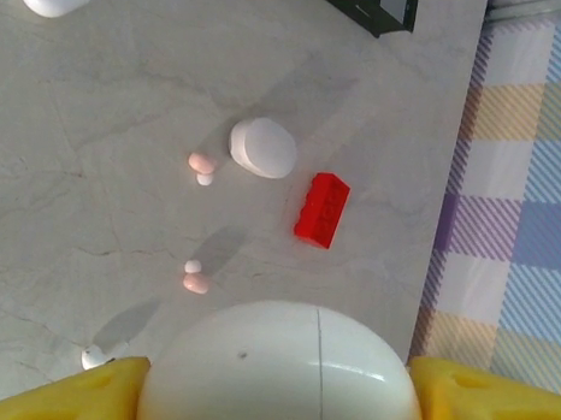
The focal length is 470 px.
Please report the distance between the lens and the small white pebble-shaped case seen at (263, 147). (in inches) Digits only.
14.3
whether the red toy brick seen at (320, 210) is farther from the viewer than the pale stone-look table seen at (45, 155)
Yes
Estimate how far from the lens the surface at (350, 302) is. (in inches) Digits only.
20.2
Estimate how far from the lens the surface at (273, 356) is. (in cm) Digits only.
7.3
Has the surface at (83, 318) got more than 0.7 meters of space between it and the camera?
No
